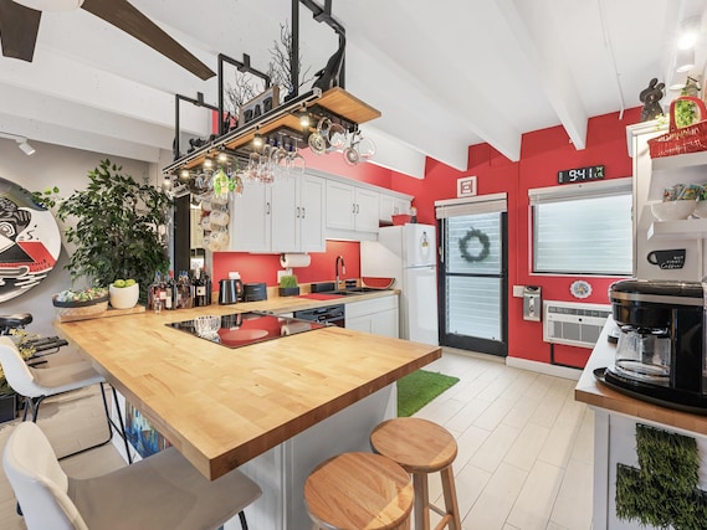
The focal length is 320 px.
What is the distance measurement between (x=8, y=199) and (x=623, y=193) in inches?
248

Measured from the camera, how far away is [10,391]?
2.79m

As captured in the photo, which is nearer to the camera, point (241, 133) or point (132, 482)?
point (132, 482)

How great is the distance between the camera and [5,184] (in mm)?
3361

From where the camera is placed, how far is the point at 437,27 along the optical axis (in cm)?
196

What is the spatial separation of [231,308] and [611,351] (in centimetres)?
262

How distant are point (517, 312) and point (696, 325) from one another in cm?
331

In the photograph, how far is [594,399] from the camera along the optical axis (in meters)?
0.98

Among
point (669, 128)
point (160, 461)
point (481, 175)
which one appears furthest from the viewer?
point (481, 175)

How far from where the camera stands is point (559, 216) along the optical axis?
12.1ft

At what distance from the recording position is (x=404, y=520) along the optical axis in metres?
0.86

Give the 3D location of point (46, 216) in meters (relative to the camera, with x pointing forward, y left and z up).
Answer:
(3.60, 3.35, 0.53)

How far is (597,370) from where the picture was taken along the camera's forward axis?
1174 millimetres

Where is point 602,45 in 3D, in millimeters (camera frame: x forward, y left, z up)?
(2197, -1725, 1522)

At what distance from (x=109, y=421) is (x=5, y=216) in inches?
104

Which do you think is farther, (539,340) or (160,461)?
(539,340)

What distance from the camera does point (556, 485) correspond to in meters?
1.89

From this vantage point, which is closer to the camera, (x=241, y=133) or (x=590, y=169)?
(x=241, y=133)

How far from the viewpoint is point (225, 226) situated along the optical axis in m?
3.02

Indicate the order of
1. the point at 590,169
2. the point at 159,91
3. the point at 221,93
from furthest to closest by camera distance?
the point at 590,169 > the point at 159,91 > the point at 221,93

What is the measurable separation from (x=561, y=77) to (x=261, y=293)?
3.13 meters

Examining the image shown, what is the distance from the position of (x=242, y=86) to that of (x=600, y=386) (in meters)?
2.70

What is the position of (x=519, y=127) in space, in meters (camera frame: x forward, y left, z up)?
(3.67, -1.92, 1.59)
